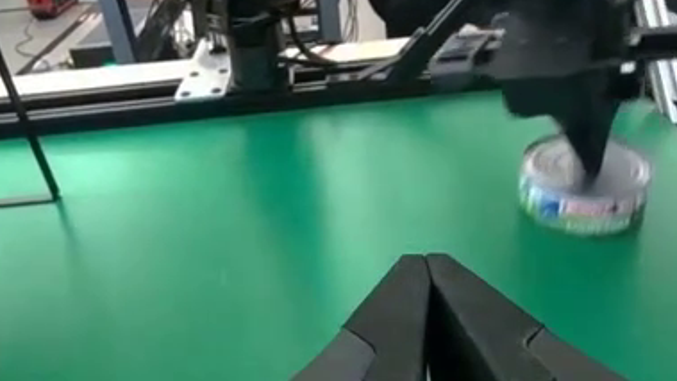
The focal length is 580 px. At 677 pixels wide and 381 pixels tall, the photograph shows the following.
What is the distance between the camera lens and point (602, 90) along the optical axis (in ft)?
0.995

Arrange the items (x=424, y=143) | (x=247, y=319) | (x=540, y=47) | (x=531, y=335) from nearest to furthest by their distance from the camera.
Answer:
(x=531, y=335), (x=540, y=47), (x=247, y=319), (x=424, y=143)

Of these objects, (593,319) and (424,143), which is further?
(424,143)

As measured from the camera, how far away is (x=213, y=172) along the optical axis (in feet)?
1.629

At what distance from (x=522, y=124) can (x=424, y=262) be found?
44.6 cm

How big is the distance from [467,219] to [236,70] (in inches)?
11.19

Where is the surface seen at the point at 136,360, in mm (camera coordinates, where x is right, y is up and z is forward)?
(-111, -93, 327)

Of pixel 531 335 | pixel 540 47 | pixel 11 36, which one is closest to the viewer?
pixel 531 335

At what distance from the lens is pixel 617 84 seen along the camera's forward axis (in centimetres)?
31.3

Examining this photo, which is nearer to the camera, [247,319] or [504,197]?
[247,319]

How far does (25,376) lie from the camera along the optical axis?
1.074 feet

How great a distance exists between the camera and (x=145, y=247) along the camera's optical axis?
0.417 meters

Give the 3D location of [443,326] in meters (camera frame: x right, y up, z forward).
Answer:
(0.015, -0.019, 0.083)

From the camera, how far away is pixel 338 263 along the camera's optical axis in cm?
37.7

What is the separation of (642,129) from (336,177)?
0.881ft

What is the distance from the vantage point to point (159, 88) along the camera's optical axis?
63.1 centimetres

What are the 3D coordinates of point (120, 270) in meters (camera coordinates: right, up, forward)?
(-0.144, -0.053, 0.396)

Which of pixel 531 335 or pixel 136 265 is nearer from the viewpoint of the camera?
pixel 531 335

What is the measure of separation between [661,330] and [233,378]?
0.756 feet

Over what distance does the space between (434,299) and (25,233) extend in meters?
0.441

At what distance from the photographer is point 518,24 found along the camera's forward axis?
0.306 metres

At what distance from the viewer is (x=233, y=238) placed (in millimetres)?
413

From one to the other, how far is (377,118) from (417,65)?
0.224 feet
